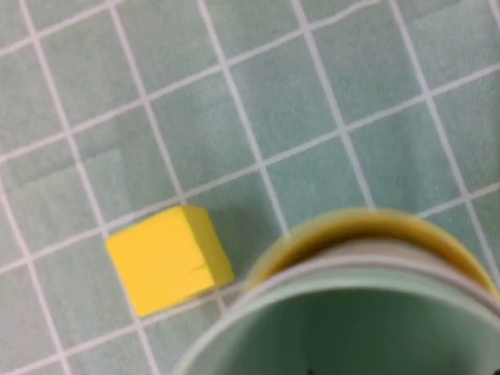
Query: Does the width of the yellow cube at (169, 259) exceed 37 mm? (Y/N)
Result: Y
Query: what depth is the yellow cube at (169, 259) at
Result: 256 mm
